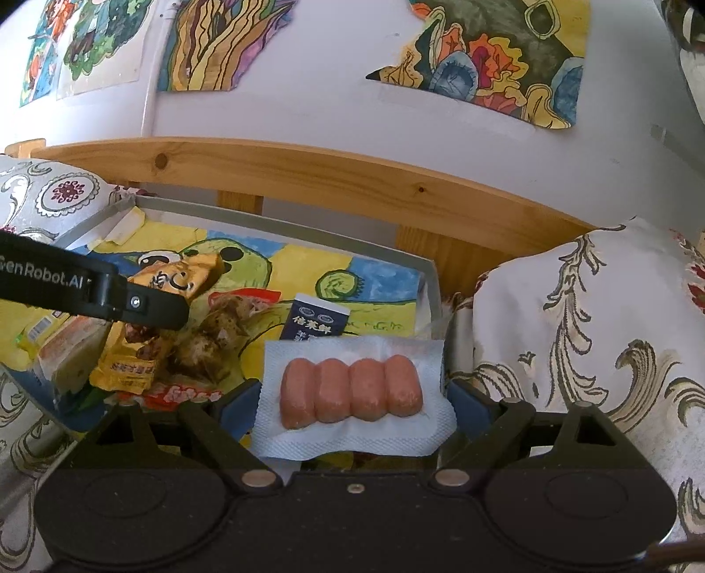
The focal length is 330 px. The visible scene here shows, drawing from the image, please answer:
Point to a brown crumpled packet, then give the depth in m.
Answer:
(212,344), 0.179 m

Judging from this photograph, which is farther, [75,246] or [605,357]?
[75,246]

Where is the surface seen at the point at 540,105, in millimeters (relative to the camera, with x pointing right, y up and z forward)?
(205, 221, 274)

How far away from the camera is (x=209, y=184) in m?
0.306

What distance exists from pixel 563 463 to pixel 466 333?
0.168 metres

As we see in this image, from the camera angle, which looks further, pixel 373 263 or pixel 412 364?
pixel 373 263

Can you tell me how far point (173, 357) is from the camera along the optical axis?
0.530ft

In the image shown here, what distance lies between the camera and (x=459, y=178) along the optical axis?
27.7 centimetres

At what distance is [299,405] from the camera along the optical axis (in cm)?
11.9

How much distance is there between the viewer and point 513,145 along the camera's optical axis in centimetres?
30.2

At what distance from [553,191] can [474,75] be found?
157 mm

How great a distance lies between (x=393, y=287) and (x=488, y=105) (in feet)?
0.747

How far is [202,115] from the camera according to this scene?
33.6 cm

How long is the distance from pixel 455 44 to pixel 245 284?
1.097 ft

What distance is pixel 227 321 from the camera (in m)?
0.198

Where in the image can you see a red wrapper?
(185, 392)

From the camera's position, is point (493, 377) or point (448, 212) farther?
point (448, 212)

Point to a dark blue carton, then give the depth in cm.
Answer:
[317, 322], 24.2 cm

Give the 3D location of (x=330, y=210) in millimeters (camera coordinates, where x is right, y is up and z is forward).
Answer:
(-24, 88, 301)

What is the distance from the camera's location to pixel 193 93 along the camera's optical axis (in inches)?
12.71
